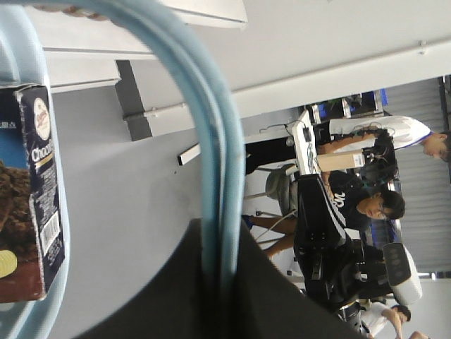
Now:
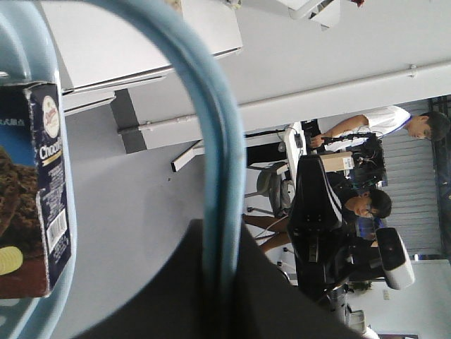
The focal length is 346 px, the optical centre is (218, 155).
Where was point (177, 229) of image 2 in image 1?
[183, 223]
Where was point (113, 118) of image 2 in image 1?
[119, 103]
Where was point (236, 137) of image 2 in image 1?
moved
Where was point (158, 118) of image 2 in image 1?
[164, 103]
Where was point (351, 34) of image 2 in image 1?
[359, 11]
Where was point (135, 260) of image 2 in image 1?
[138, 249]
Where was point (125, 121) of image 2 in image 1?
[130, 107]
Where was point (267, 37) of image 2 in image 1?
[273, 16]
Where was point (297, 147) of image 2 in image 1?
[306, 141]
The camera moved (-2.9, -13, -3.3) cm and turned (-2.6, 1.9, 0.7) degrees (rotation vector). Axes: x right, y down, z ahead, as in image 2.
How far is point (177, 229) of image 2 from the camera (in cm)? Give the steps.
In image 1: (183, 223)
Lens distortion: small
Without the rotation = (183, 223) rotated by (2.6, -1.9, -0.7) degrees = (172, 208)
Parallax in y = 208 − 229 = -21 px
Pixels from centre = 208 − 155 = 53 px
Depth = (focal length × move down − pixels from centre × move ahead) ÷ parallax = (346 × (-13) − 53 × (-3.3)) ÷ (-21) = (-4498 − (-174.9)) ÷ (-21) = -4323.1 ÷ (-21) = 205.9 cm
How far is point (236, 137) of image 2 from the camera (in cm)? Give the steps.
In image 1: it moved, so can't triangulate
Estimated depth ≈ 8.6 cm
